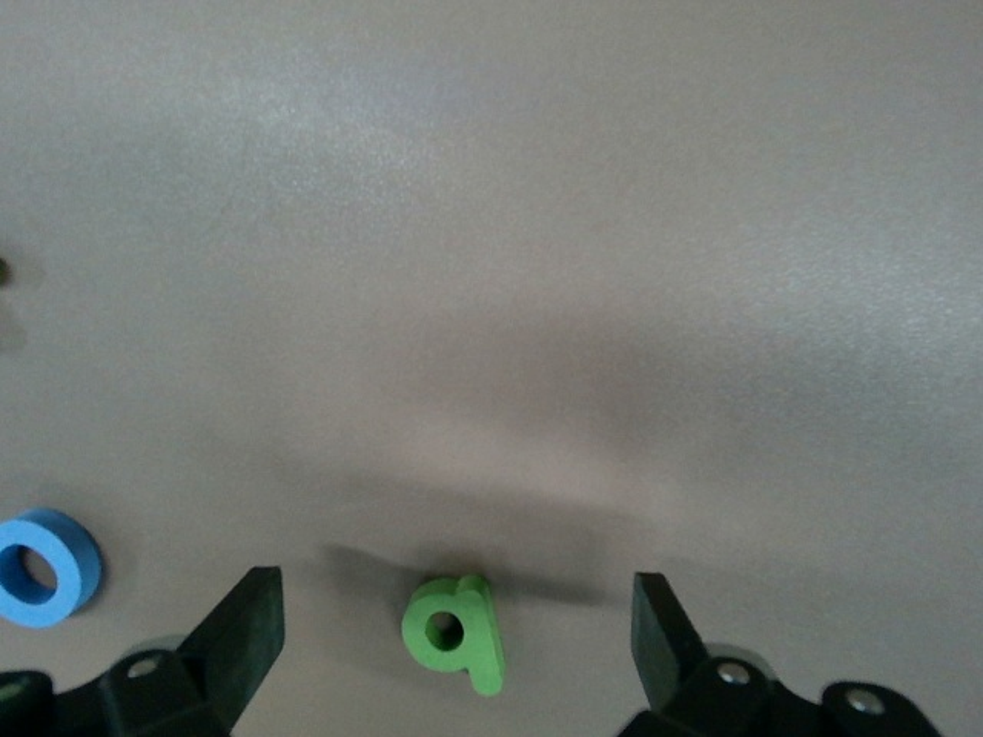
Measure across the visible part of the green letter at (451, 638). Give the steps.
Physical span ≈ 2.5 cm
Opposite edges: (406, 646), (499, 631)
Span in pixels = √((499 - 406)² + (646 - 631)²) = 94 px
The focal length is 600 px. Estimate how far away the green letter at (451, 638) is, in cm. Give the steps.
Distance = focal length · physical span / span in pixels = 600 · 2.5 / 94 = 16.0 cm
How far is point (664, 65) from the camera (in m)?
0.138
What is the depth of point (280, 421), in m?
0.160
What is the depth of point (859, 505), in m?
0.155
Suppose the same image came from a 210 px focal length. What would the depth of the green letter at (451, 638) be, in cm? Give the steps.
Distance = focal length · physical span / span in pixels = 210 · 2.5 / 94 = 5.6 cm
